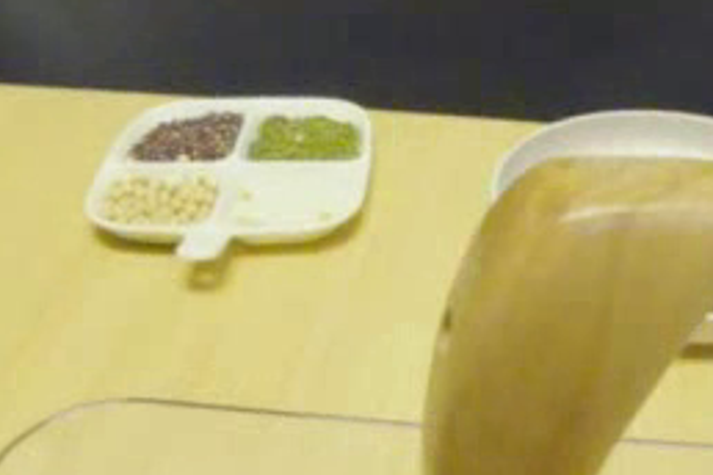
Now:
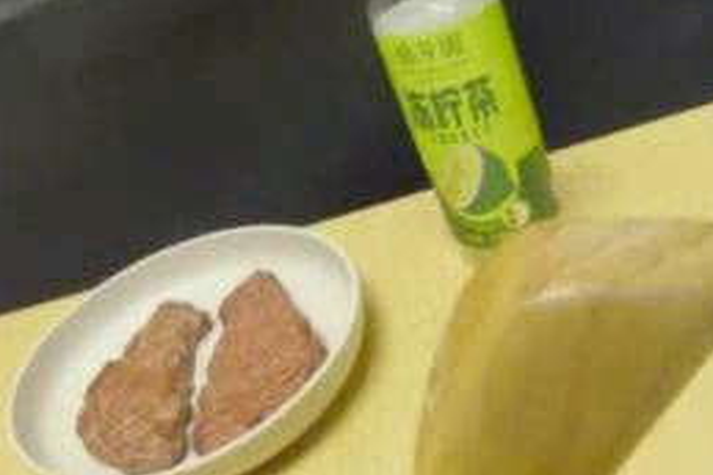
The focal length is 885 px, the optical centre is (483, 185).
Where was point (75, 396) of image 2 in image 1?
hidden
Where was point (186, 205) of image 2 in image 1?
[572, 79]
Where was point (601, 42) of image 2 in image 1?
out of view
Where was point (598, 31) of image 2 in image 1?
out of view
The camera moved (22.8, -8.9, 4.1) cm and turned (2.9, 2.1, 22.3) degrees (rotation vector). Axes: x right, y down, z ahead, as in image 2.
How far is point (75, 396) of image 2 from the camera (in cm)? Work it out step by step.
Same point in image 1: hidden, so can't triangulate
Estimated depth ≈ 41.3 cm
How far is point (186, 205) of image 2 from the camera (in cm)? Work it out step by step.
Same point in image 1: (572, 79)
Lens distortion: too large to triangulate
Estimated depth ≈ 62.6 cm
